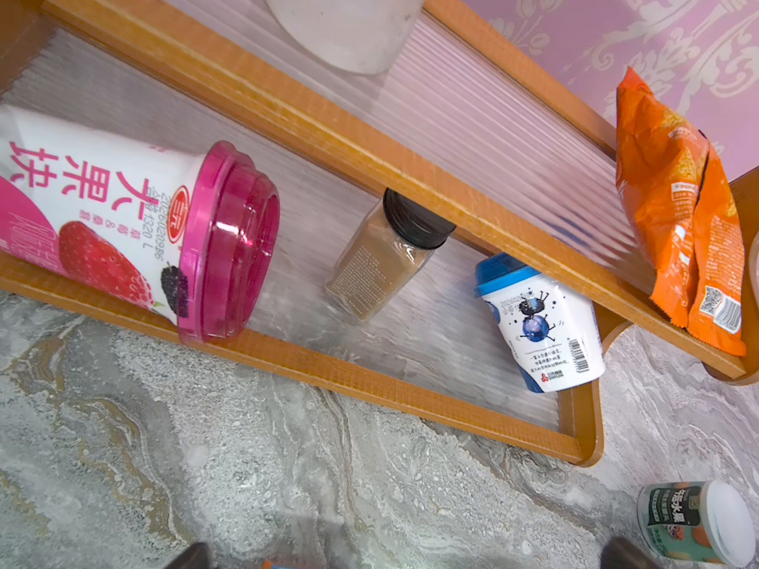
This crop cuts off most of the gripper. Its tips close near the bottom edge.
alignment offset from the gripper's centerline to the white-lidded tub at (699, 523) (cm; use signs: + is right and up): (+25.8, -21.4)
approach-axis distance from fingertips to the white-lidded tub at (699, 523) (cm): 18.2
